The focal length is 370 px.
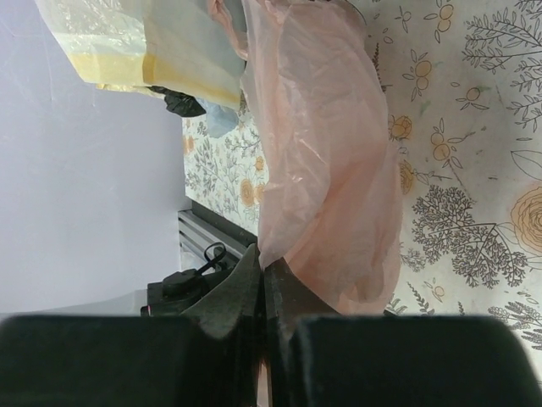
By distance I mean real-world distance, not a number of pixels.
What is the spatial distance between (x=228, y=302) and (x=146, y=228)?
2.340ft

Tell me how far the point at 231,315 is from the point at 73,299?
2.442ft

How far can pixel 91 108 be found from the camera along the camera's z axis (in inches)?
25.69

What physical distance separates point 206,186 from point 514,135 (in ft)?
1.604

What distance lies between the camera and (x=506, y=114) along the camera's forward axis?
8.61 inches

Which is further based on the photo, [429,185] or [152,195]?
[152,195]

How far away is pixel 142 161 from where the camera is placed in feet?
2.367

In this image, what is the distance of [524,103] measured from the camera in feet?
0.689

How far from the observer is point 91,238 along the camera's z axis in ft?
2.284

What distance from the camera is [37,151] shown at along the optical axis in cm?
62.0

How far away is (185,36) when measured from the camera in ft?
1.139

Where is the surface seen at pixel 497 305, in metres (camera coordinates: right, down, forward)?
(0.147, 0.066, 0.237)

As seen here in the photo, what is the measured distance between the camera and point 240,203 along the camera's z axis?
1.739 ft

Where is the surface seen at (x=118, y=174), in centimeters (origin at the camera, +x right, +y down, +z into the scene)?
(-29.5, -5.6, 70.1)

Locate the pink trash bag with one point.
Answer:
(327,170)

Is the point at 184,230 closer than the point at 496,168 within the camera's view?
No

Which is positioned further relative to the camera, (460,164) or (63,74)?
(63,74)

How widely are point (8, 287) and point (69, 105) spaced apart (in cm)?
33.9
